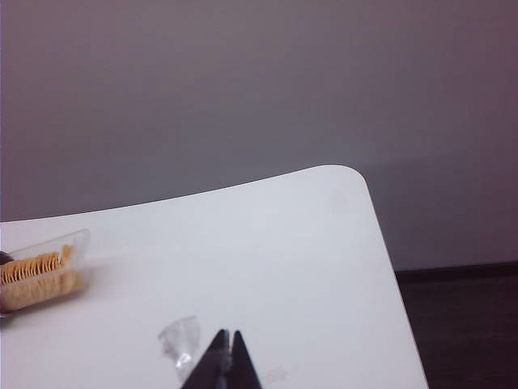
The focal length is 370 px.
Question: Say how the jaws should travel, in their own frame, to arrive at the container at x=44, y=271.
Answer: 0.211 m to the left, then 0.175 m down, then 0.204 m forward

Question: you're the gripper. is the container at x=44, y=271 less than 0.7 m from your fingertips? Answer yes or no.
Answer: yes

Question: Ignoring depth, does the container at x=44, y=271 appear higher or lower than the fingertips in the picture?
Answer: higher

